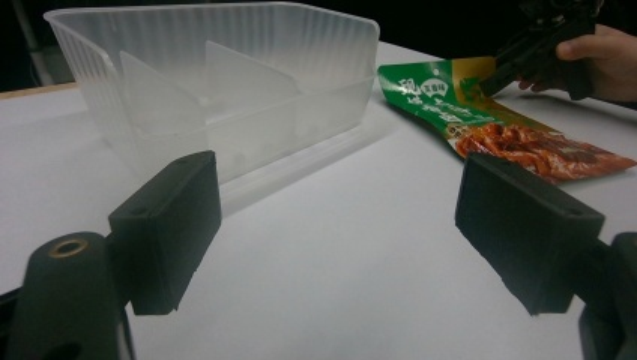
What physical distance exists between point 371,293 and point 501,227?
9.8cm

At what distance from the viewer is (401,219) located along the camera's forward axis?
22.0 centimetres

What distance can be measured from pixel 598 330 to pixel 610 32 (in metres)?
0.449

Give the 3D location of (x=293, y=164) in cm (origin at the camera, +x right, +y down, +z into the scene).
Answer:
(-1.9, -1.2, 26.2)

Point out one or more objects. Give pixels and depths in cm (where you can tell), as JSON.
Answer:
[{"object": "clear plastic container", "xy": [227, 83]}, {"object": "packet", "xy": [483, 122], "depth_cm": 34.1}]

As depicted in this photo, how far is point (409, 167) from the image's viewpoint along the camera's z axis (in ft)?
0.914

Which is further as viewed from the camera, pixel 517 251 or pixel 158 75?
pixel 158 75

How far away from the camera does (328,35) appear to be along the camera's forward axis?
33.3 cm

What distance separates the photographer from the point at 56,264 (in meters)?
0.059

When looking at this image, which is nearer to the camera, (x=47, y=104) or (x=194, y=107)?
(x=194, y=107)

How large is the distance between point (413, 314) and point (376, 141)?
7.17 inches

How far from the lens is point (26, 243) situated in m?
0.174

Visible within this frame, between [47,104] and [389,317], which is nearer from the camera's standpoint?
[389,317]

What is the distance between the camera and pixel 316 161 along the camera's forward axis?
0.270 m

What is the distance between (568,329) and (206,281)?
0.185m

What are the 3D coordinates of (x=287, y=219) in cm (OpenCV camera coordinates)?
(-1.9, 2.6, 20.9)

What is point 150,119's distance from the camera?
0.253 m

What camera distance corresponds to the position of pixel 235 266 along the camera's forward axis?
17.5 centimetres
